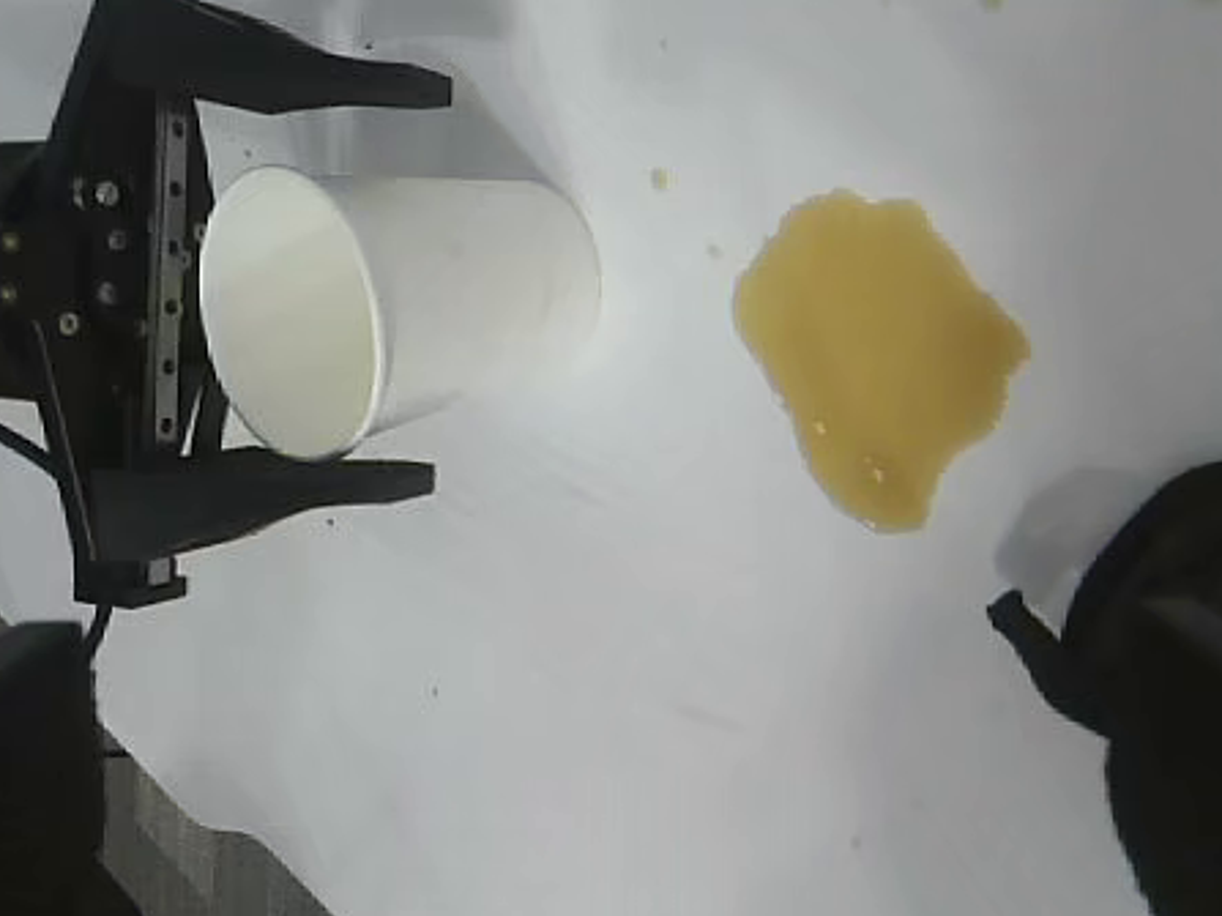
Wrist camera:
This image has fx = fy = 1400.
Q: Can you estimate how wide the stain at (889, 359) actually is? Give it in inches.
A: 2.5 in.
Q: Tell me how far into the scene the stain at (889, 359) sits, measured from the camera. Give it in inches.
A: 11.8 in.
